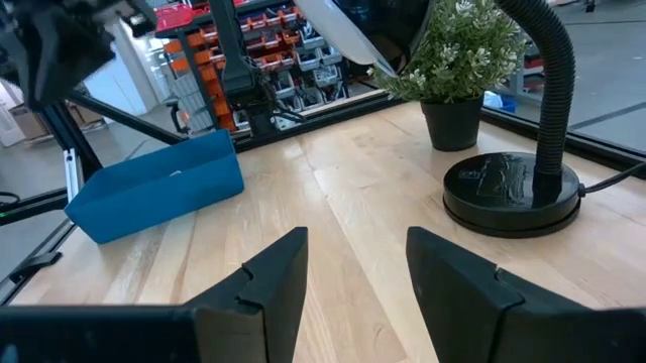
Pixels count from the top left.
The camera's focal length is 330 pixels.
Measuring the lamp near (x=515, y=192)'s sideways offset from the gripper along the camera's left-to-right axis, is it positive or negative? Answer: positive
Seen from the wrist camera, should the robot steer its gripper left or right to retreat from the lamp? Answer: left
